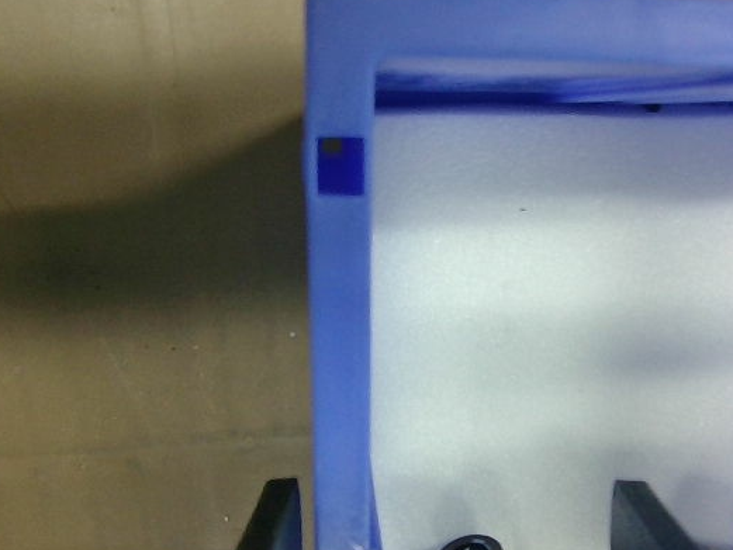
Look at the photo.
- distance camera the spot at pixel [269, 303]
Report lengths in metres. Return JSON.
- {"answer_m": 0.215}
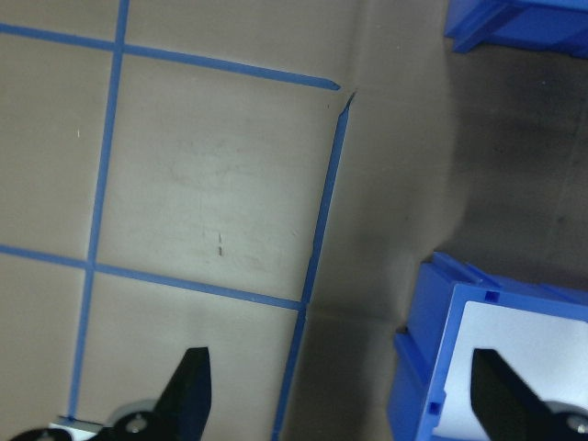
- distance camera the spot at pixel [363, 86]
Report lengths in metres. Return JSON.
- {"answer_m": 0.377}
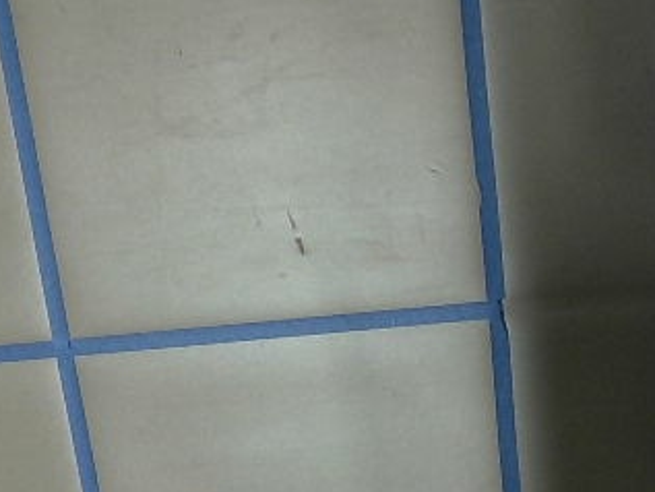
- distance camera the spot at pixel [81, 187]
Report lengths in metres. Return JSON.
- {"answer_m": 0.479}
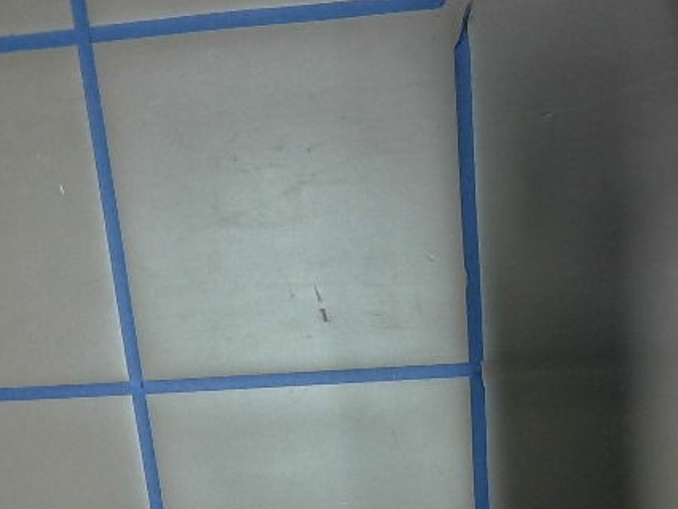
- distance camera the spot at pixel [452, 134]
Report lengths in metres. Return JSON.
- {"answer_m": 0.432}
